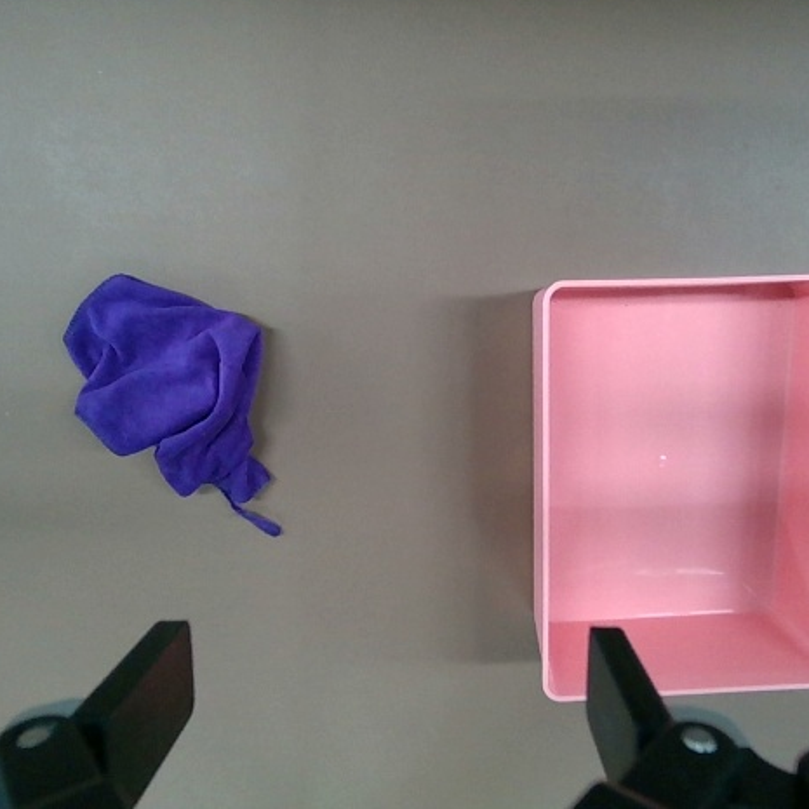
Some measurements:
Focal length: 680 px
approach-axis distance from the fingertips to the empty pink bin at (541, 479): 342 mm.
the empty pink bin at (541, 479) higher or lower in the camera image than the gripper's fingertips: Higher.
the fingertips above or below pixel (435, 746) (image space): Above.
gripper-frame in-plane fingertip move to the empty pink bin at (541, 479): 90 mm to the right, 44 mm down.
